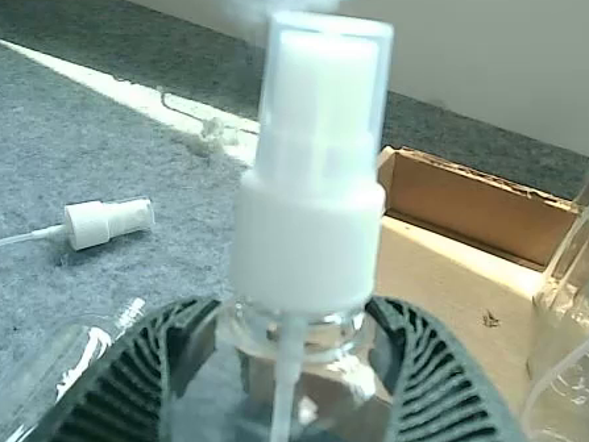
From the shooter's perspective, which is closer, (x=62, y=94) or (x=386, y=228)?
(x=386, y=228)

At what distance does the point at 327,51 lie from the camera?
80 mm

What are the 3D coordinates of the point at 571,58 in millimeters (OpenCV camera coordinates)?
(189, -111, 397)

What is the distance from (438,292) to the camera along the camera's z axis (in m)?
0.297

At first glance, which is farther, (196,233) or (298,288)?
(196,233)

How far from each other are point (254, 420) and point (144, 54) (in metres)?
0.457

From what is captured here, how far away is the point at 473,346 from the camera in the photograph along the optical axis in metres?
0.272

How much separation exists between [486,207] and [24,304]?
234 millimetres

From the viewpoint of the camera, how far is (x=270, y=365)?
3.93 inches

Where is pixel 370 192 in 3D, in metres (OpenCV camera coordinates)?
(0.012, -0.004, 0.091)

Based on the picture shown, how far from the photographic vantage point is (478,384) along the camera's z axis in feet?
0.298

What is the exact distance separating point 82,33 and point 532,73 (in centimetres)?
38.1

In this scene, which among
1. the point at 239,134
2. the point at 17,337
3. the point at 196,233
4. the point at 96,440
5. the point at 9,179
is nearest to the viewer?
the point at 96,440

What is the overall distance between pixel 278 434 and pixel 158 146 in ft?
1.026

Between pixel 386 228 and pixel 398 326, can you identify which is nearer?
pixel 398 326

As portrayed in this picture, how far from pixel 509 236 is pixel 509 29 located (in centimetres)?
17.3

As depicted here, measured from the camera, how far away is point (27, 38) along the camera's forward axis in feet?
1.667

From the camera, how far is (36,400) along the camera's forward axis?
236 mm

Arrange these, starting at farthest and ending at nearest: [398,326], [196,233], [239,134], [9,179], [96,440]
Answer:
[239,134] → [9,179] → [196,233] → [398,326] → [96,440]

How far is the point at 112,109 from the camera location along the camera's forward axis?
42.3 centimetres

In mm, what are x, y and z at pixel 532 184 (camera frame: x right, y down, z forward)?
(157, -24, 387)

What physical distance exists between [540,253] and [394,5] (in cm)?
23.4

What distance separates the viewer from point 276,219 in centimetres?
8.9
